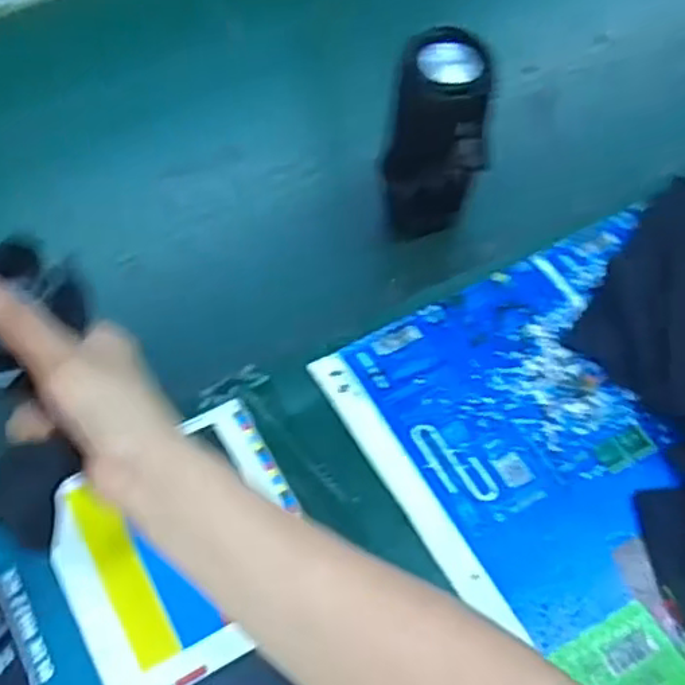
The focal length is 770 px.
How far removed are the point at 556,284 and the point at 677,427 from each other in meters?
0.138

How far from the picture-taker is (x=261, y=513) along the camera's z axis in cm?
35.4

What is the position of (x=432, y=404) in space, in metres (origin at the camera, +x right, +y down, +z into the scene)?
(0.061, 0.044, 0.521)

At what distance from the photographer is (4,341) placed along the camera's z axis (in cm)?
37.5

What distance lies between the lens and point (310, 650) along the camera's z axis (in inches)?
13.31

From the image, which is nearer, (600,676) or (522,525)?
(600,676)

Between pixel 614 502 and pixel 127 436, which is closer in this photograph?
pixel 127 436

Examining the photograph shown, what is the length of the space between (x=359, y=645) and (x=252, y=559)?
63 mm

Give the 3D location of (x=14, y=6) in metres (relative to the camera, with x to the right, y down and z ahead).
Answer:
(-0.320, -0.324, 0.778)

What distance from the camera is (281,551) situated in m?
0.346

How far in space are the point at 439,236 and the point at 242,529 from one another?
340 millimetres

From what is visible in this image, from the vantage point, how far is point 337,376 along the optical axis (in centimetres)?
52.9

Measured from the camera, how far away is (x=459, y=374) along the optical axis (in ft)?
1.752

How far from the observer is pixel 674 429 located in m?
0.500

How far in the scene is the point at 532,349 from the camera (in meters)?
0.544

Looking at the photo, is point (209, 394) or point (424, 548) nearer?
point (424, 548)

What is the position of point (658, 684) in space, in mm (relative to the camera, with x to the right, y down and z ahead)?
(179, 194, 420)

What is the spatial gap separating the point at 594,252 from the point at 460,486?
0.222 m

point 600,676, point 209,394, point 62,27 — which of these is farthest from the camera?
point 62,27

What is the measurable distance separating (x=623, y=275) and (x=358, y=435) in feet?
0.716

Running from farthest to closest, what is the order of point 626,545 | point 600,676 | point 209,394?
1. point 209,394
2. point 626,545
3. point 600,676

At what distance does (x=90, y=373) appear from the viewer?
38.6 centimetres

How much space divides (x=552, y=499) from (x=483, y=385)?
9.1 cm
